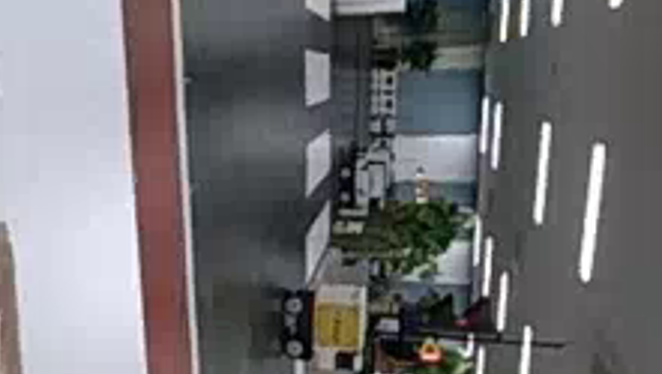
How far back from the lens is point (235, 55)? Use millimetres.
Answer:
3968 mm.
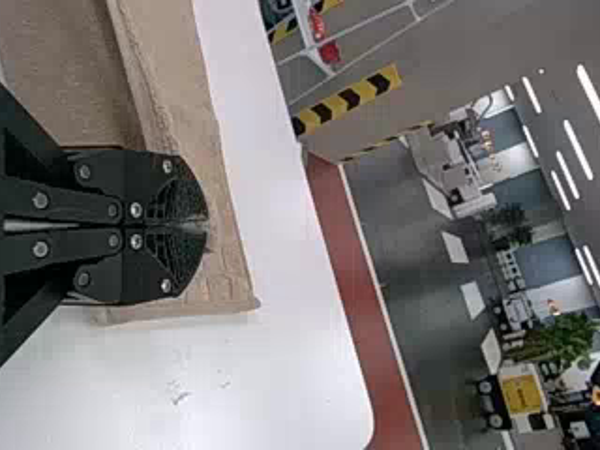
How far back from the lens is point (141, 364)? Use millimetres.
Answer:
314 mm.
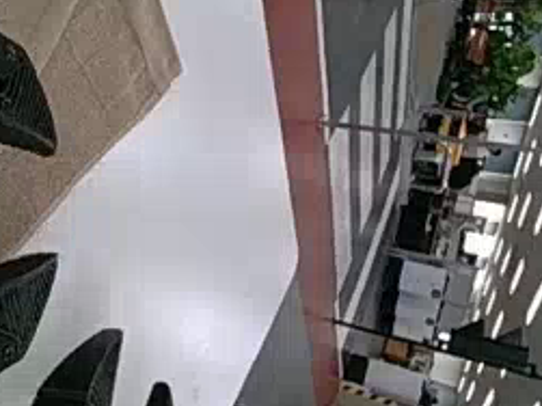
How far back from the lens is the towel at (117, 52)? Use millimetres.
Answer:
317 mm.
